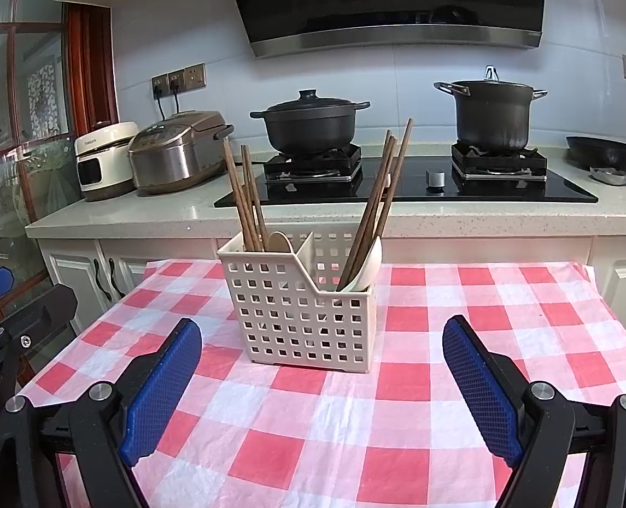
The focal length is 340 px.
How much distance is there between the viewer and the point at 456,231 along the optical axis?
0.512 metres

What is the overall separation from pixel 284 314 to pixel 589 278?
51.8 cm

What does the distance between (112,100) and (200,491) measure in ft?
4.965

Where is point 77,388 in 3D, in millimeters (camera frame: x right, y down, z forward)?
(-311, 183, 341)

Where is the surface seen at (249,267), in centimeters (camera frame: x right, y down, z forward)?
(-6.2, 1.4, 32.9)

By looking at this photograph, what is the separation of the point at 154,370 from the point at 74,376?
0.419 m

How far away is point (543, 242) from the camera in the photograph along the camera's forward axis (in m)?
0.488

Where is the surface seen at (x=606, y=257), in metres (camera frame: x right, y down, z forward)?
(0.573, 0.017, 0.475)

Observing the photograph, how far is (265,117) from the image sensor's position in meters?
0.766

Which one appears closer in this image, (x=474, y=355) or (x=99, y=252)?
(x=474, y=355)

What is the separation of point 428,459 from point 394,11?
1.000 m

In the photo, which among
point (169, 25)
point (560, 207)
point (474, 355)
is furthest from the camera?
point (169, 25)

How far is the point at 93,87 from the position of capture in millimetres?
1131

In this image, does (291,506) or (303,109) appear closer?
(291,506)

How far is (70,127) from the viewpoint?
1115 millimetres

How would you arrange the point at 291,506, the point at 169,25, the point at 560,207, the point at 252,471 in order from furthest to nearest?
the point at 169,25 → the point at 560,207 → the point at 252,471 → the point at 291,506

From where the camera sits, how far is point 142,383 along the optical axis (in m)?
0.083

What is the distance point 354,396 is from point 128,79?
1.476 meters

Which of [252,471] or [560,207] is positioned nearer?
[252,471]

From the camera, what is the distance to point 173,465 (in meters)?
0.253

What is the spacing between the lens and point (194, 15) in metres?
0.979

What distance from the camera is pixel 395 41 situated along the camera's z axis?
828mm

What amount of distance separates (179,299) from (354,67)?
87.8cm
